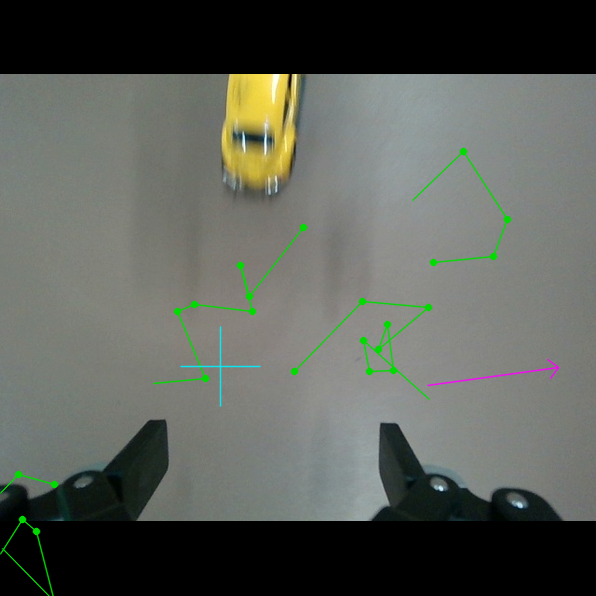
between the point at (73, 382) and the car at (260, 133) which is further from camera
The point at (73, 382)
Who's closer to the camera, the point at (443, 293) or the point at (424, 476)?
The point at (424, 476)
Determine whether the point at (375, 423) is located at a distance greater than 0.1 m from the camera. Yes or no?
Yes
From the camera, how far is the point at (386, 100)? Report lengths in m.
0.232 m
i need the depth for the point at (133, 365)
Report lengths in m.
0.254 m
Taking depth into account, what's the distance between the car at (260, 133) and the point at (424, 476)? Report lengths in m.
0.188 m
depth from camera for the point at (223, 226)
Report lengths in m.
0.244 m
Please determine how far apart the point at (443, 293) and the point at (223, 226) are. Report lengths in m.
0.154 m
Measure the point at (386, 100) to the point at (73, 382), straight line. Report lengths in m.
0.291 m
